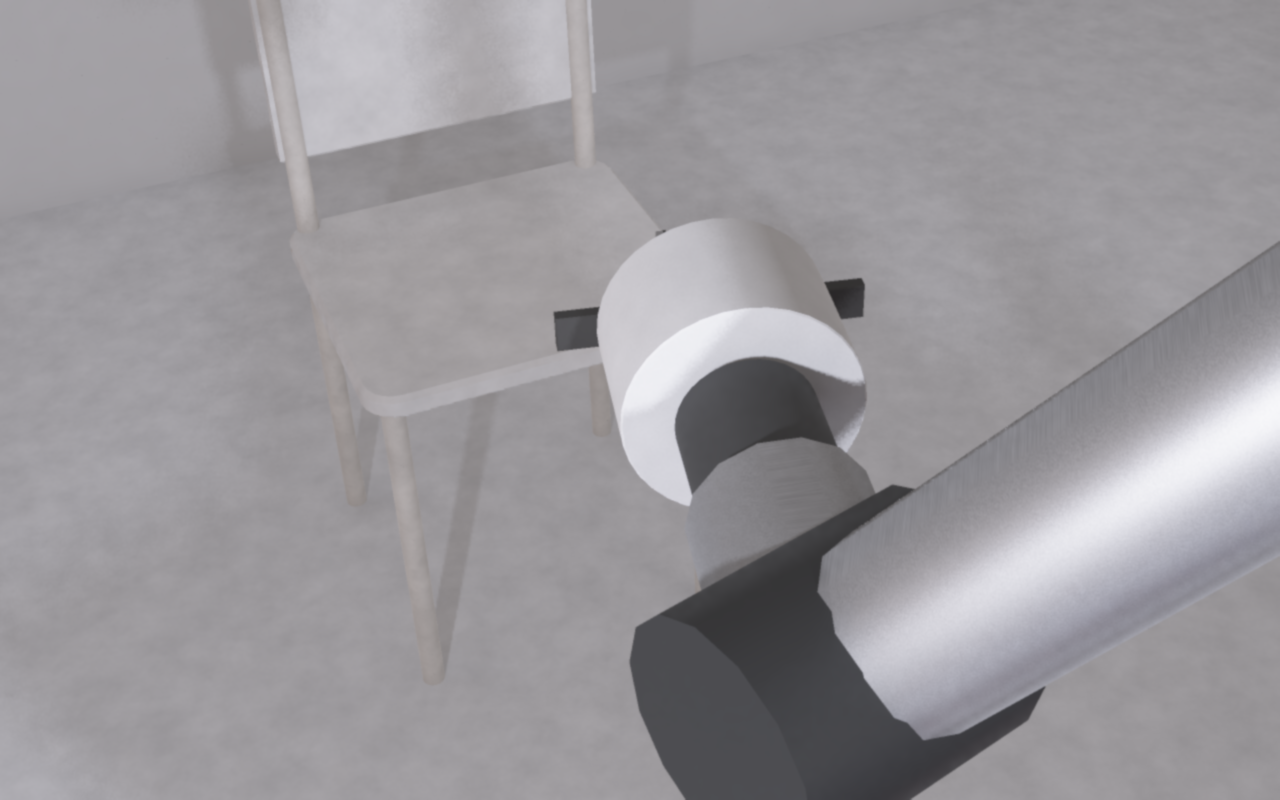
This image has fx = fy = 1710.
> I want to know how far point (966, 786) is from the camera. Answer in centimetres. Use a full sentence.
The estimated depth of point (966, 786) from the camera is 201 cm.
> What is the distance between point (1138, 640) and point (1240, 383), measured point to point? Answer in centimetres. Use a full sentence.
The segment joining point (1138, 640) and point (1240, 383) has a length of 192 cm.
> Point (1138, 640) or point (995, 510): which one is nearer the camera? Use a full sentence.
Measured from the camera, the closer of point (1138, 640) and point (995, 510) is point (995, 510).
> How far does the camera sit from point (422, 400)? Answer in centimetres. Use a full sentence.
The photo places point (422, 400) at a depth of 190 cm.
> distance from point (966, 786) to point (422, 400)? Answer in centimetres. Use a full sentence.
The estimated distance from point (422, 400) to point (966, 786) is 78 cm.
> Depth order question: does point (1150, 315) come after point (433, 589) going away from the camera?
yes
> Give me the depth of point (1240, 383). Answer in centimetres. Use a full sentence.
The camera is separated from point (1240, 383) by 37 cm.
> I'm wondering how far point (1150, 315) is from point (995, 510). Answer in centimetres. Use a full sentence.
The distance from point (995, 510) to point (1150, 315) is 247 cm.
